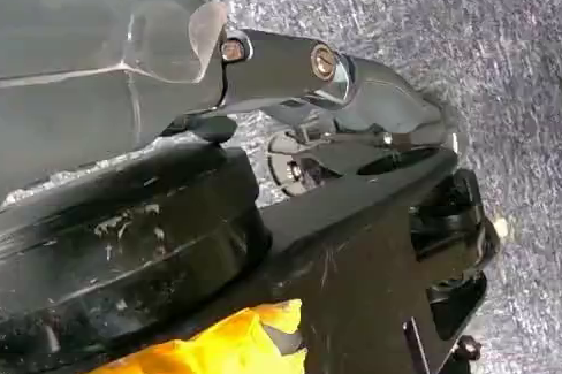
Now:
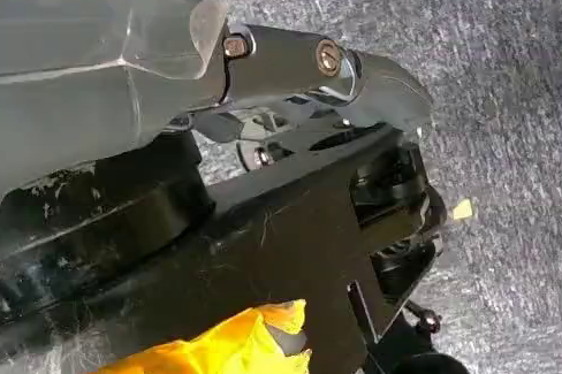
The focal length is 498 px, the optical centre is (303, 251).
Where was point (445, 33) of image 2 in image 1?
[485, 49]
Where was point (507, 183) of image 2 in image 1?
[545, 203]
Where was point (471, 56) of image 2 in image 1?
[512, 73]
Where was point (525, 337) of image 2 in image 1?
[559, 362]
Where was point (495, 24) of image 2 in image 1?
[539, 41]
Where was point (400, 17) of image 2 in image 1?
[439, 32]
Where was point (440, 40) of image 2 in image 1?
[480, 56]
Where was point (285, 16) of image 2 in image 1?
[321, 29]
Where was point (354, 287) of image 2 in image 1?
[410, 324]
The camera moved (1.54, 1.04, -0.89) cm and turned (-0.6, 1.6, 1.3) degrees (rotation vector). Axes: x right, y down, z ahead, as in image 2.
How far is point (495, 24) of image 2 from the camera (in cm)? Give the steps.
Same point in image 1: (539, 41)
Lens distortion: small
With the camera's turn undone = (539, 41) rotated by (0.6, -1.6, -1.3) degrees = (518, 32)
Disparity in x = 518 - 495 = 23 px
Pixels from centre = 518 - 303 = 215 px
Depth = (focal length · move right - pixels from centre · move ahead) / disparity = (498 · 1.54 - 215 · (-0.89)) / 23 = (766.92 - (-191.35)) / 23 = 958.27 / 23 = 41.7 cm
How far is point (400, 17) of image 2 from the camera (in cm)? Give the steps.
Same point in image 1: (439, 32)
Lens distortion: small
With the camera's turn undone = (439, 32) rotated by (0.6, -1.6, -1.3) degrees = (420, 24)
Disparity in x = 420 - 400 = 20 px
Pixels from centre = 420 - 303 = 117 px
Depth = (focal length · move right - pixels from centre · move ahead) / disparity = (498 · 1.54 - 117 · (-0.89)) / 20 = (766.92 - (-104.13)) / 20 = 871.05 / 20 = 43.6 cm
